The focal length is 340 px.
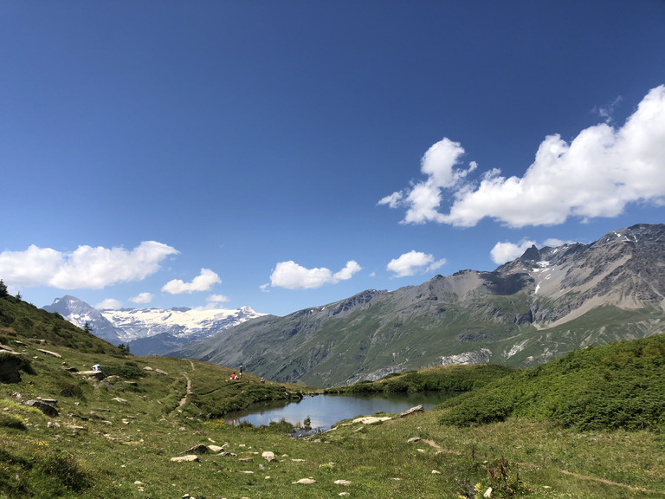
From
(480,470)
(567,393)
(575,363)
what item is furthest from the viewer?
(575,363)

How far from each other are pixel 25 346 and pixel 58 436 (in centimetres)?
4430

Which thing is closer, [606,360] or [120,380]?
[606,360]

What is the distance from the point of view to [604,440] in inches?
1042

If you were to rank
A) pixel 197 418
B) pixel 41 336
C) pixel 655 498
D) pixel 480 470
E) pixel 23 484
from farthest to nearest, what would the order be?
1. pixel 41 336
2. pixel 197 418
3. pixel 480 470
4. pixel 655 498
5. pixel 23 484

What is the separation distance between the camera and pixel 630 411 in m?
28.4

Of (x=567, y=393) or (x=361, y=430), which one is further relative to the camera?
(x=361, y=430)

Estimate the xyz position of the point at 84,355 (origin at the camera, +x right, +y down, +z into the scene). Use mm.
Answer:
(-50704, 21680, 68938)

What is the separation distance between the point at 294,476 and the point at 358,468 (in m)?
5.73

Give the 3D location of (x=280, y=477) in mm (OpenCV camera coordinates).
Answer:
(-3687, 16330, 24141)

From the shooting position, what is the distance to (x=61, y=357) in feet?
193

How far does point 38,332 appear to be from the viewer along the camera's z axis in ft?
245

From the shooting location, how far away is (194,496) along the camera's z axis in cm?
1780

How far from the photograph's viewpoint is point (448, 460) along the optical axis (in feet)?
93.9

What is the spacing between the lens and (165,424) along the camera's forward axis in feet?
137

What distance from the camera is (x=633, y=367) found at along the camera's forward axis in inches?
1400

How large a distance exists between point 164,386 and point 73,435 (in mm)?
47921

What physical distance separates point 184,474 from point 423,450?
74.2 ft

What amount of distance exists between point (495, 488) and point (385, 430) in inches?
1065

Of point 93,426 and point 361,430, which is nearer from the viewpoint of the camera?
point 93,426

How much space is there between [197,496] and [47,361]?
4823cm

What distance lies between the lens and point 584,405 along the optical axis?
1244 inches

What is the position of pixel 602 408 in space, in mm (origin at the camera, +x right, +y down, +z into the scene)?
(23841, 14044, 29812)
